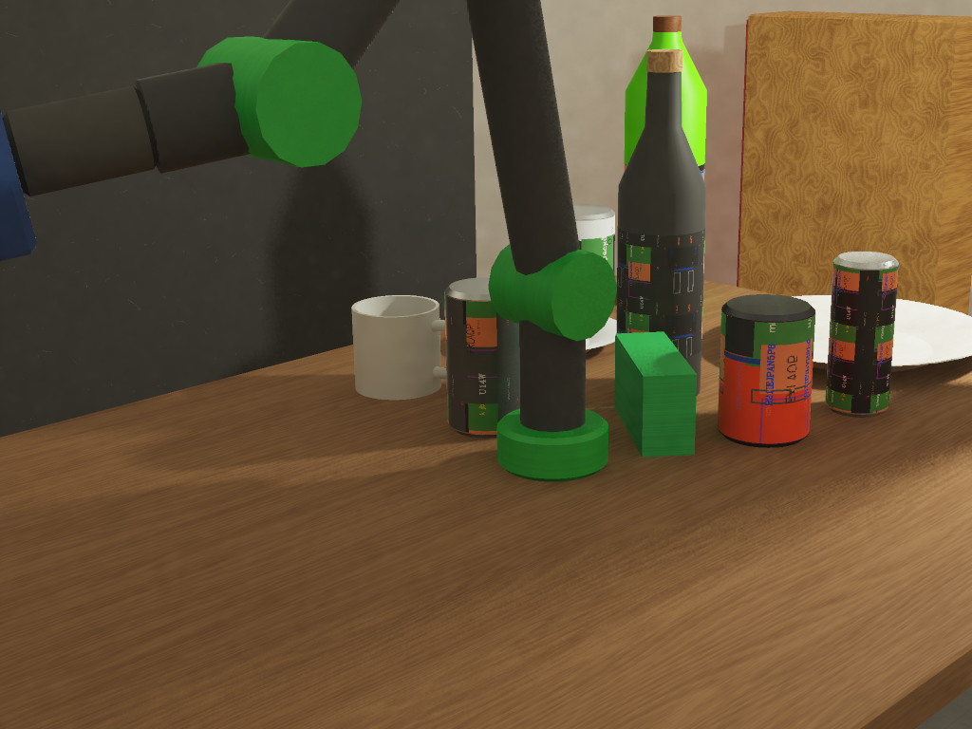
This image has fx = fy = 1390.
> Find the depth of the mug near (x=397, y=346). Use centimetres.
123.3
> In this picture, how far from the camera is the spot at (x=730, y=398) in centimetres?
111.7
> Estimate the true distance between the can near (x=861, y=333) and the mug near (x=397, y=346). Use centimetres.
39.8
